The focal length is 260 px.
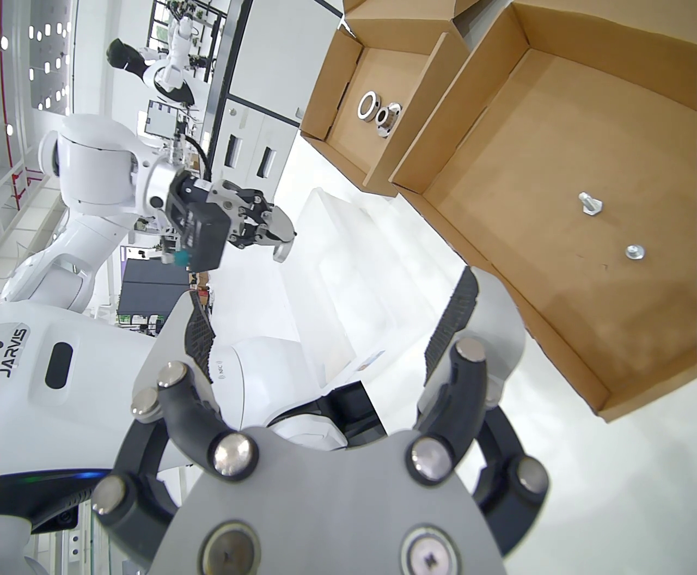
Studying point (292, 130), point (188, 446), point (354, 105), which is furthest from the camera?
point (292, 130)

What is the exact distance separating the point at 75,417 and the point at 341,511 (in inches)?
17.19

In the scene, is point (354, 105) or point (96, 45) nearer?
point (354, 105)

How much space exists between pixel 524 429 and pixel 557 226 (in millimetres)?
210

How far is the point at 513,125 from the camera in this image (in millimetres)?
281

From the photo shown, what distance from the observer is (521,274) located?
0.879 feet

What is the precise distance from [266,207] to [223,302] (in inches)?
143.22

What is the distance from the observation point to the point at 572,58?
0.754 ft

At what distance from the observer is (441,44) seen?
0.293 m

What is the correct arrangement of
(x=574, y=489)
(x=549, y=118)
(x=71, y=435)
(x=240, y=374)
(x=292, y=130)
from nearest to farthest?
(x=574, y=489) → (x=549, y=118) → (x=71, y=435) → (x=240, y=374) → (x=292, y=130)

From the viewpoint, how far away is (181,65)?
60.00 inches

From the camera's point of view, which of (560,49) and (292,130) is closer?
(560,49)

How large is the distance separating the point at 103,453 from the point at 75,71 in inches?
272.06

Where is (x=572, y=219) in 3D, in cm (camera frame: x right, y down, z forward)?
(22.7, -5.8, 23.3)

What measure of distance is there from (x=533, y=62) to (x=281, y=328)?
2139 mm

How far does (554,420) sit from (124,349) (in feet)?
1.865

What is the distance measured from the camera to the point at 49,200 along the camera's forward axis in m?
4.496

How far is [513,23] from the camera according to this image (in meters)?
0.243

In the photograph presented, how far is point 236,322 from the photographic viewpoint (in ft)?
10.329

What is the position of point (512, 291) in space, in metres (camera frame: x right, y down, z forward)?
(0.184, 0.013, 0.263)

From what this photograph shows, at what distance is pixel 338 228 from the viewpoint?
388mm

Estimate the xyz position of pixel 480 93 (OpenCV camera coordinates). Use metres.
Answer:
(0.172, -0.220, 0.291)
